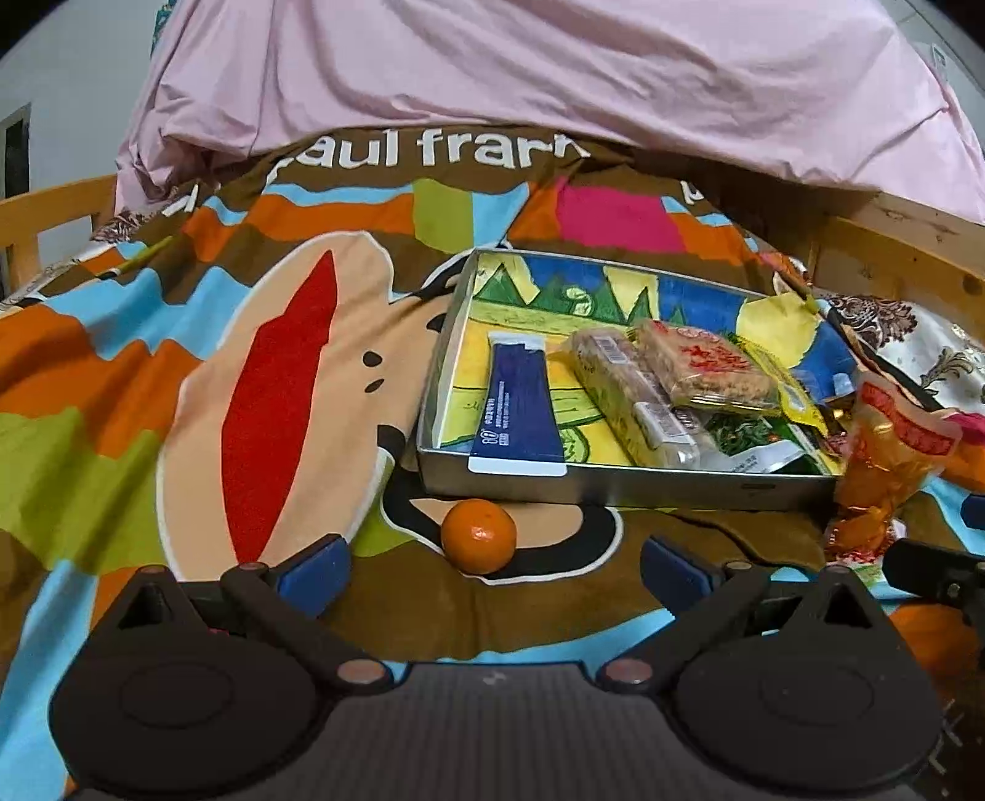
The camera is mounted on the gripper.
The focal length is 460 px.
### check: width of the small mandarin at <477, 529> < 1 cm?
No.

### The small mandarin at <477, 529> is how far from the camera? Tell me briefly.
I'd estimate 18.4 cm.

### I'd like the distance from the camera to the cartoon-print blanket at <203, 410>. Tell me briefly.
The depth is 21.1 cm.

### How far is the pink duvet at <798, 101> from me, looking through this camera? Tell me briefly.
40.7 cm.

